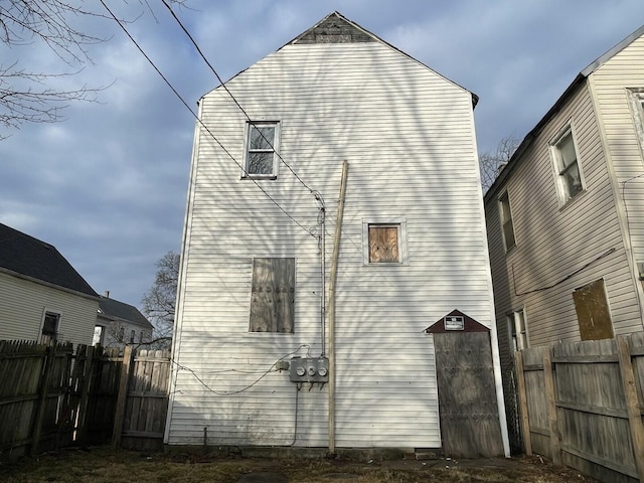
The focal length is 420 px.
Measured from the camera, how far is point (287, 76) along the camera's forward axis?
408 inches

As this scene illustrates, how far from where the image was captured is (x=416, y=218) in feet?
29.6

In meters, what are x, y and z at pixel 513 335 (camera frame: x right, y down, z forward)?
(5.66, 2.78, 12.42)

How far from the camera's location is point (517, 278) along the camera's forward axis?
39.1 feet

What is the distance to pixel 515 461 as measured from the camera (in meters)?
7.12

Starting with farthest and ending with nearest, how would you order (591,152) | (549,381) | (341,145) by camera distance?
(341,145), (591,152), (549,381)

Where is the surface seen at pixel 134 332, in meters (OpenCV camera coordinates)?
(-19.62, 9.52, 43.97)

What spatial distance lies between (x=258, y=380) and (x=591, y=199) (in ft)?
24.2

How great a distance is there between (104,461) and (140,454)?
0.88 meters

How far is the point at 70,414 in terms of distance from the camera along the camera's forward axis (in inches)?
320

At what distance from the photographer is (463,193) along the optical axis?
9109 millimetres

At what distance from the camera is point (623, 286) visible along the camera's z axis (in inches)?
286

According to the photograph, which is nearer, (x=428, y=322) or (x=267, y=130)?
(x=428, y=322)

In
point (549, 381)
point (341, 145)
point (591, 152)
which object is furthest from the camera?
point (341, 145)

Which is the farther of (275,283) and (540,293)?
(540,293)

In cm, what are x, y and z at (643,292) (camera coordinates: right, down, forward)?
(520, 82, 681)

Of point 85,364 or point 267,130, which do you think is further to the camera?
point 267,130

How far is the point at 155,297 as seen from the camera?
120 feet

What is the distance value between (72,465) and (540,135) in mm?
11626

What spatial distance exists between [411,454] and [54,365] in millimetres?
6652

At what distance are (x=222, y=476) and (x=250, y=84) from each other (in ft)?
27.8

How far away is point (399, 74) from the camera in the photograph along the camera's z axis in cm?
1019

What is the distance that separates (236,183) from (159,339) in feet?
84.0
